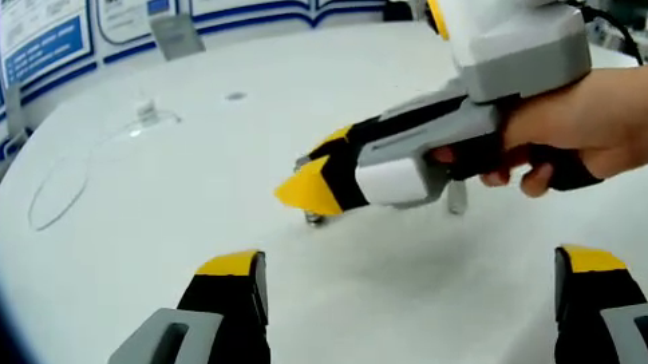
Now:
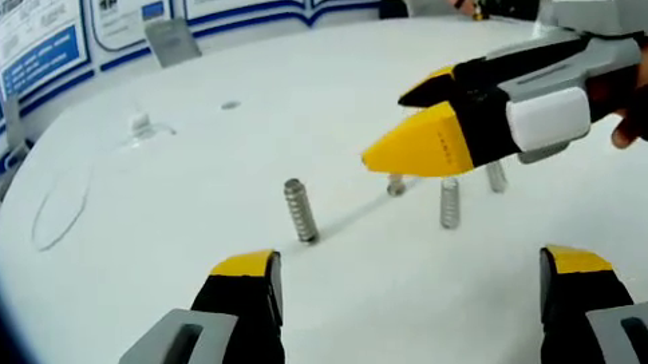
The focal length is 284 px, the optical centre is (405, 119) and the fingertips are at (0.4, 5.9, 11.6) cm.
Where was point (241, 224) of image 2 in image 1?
[239, 211]
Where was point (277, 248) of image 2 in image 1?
[265, 244]
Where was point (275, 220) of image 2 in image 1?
[273, 207]
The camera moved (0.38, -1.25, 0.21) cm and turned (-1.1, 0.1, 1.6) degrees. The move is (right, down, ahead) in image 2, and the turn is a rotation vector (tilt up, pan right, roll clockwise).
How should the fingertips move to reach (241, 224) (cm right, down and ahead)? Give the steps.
Same point in image 1: (239, 211)
Lens distortion: too large to triangulate
Estimated depth ≈ 20.7 cm
Right of the camera ≈ -14.4 cm
Down from the camera ≈ 9.2 cm
Offset = (right, down, depth) - fingertips = (-14.4, 9.2, 20.7) - (0.4, 5.9, 11.6) = (-14.8, 3.3, 9.1) cm
Between the fingers? no
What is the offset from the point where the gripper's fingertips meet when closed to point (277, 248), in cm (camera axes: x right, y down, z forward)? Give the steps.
Same point in image 1: (265, 244)
Lens distortion: too large to triangulate
Estimated depth ≈ 18.9 cm
Right of the camera ≈ -10.0 cm
Down from the camera ≈ 10.0 cm
Offset = (right, down, depth) - fingertips = (-10.0, 10.0, 18.9) - (0.4, 5.9, 11.6) = (-10.4, 4.1, 7.3) cm
Between the fingers? no
